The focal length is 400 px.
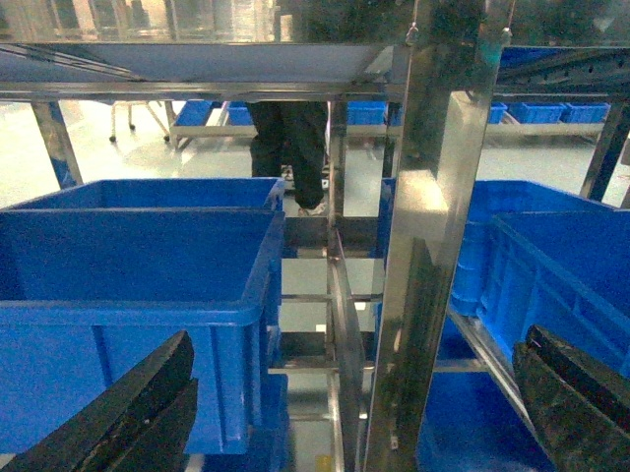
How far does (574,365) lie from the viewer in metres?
0.081

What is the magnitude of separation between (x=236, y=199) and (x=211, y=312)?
2.127 ft

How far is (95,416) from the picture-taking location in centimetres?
7.0

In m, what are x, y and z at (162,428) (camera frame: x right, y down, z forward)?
(-0.035, 0.039, 0.085)

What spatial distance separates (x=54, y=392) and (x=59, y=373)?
2.6cm

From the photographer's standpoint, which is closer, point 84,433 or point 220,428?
point 84,433

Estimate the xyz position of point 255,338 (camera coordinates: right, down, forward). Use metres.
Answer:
(-0.068, 0.090, 0.388)

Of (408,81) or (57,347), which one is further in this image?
(57,347)

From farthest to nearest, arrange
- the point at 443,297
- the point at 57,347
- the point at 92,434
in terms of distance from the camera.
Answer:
the point at 57,347 → the point at 443,297 → the point at 92,434

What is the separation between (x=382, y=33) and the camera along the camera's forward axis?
164 millimetres

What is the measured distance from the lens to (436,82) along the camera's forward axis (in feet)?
0.560

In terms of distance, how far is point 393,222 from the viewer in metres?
0.206

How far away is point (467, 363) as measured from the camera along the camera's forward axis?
2.023 ft

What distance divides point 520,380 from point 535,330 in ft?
0.062

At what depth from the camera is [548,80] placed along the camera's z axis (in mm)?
463

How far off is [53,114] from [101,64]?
757mm

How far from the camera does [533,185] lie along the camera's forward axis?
96.8 centimetres

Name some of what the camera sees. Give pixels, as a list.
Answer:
- shelf (422, 226)
